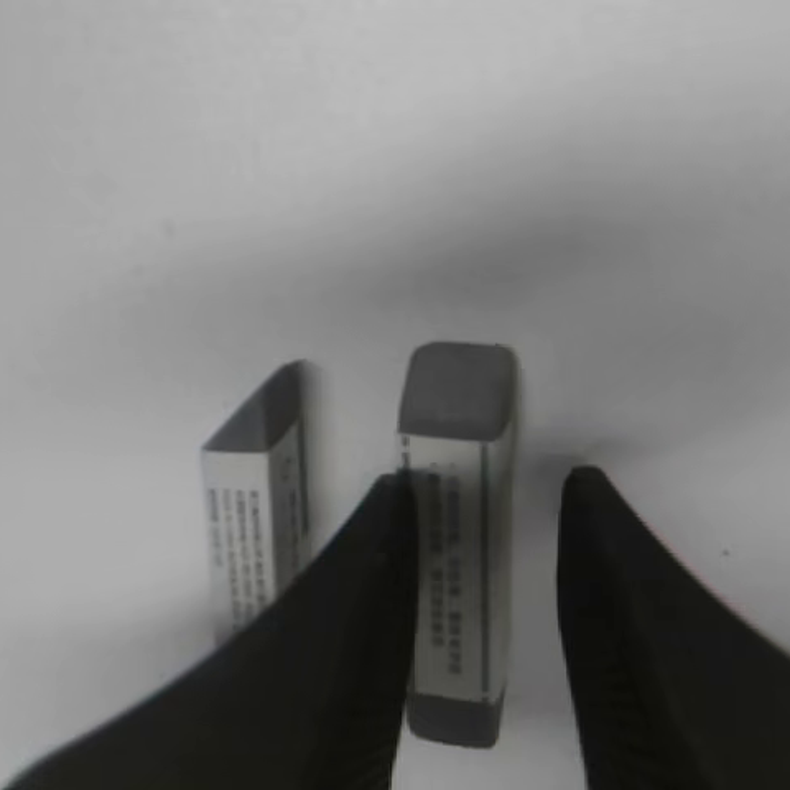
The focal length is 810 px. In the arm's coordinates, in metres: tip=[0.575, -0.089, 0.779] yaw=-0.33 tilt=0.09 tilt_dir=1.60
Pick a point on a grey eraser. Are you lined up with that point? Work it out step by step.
Grey eraser: pixel (458, 545)
Where the gripper would land: (490, 533)
Gap right in the image ≈ -0.005 m
Gap up in the image ≈ -0.002 m
Image right, in the arm's axes = (cos(yaw), sin(yaw)) = (cos(-0.33), sin(-0.33)) = (0.946, -0.324)
Image up, in the arm's axes = (-sin(yaw), cos(yaw)) = (0.324, 0.946)
Move = gap right × image right + gap up × image up = -0.005 × (0.946, -0.324) + (-0.002) × (0.324, 0.946) = (-0.005, 0.000) m
Goal = tip + move = (0.575, -0.089) + (-0.005, 0.000) = (0.570, -0.089) m
Length of the move = √((-0.005)² + 0.000²) = 0.005 m
Lined up (within 0.02 m)? 0.005 < 0.02, so yes
